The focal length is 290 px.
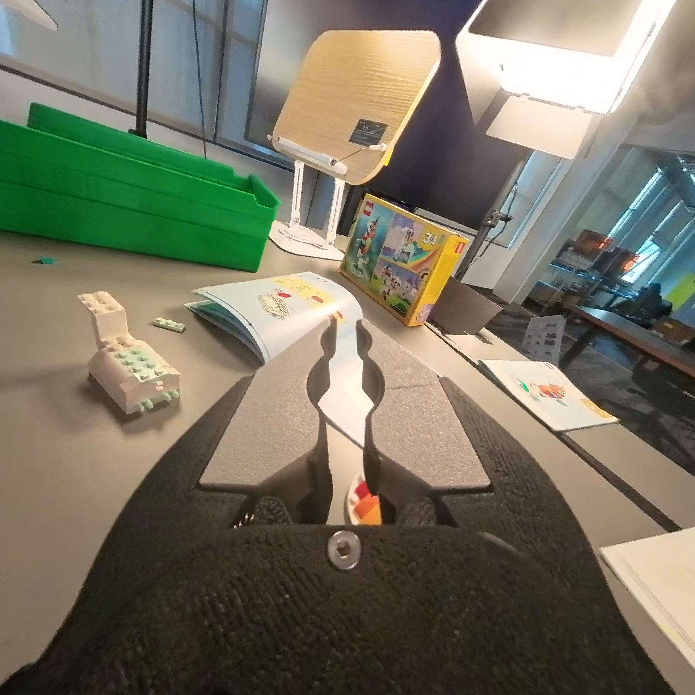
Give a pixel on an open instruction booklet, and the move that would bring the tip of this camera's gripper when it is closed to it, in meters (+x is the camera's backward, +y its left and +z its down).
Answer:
[278,304], offset (-0.140, 0.069, -0.029)

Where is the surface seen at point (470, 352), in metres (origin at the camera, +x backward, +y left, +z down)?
(-0.442, -0.186, 0.008)

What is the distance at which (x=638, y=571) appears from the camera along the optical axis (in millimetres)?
206

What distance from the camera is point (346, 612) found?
4.3 centimetres

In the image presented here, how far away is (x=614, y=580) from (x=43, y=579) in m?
0.314

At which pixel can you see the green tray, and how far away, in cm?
(131, 210), 31.6 cm

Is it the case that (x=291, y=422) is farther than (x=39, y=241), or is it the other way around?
(x=39, y=241)

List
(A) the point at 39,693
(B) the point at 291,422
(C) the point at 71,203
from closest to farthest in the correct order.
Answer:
(A) the point at 39,693 → (B) the point at 291,422 → (C) the point at 71,203

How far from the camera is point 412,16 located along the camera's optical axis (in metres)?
1.237

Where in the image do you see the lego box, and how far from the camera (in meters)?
[402,259], 0.438 meters

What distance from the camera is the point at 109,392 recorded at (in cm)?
18.1

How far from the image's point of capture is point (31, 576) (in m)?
0.111

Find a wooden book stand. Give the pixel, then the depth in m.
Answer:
(357, 105), 0.512 m

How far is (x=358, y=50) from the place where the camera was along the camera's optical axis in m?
0.526

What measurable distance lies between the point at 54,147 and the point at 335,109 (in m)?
0.454

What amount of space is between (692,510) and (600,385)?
10.920 ft

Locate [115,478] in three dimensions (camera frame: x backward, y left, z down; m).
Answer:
(-0.147, 0.117, 0.066)

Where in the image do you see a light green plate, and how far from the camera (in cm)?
[169,324], 25.4 cm

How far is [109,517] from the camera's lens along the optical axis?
133 mm

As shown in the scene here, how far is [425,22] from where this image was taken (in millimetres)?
1269

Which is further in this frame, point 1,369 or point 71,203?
point 71,203

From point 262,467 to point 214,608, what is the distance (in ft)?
0.088
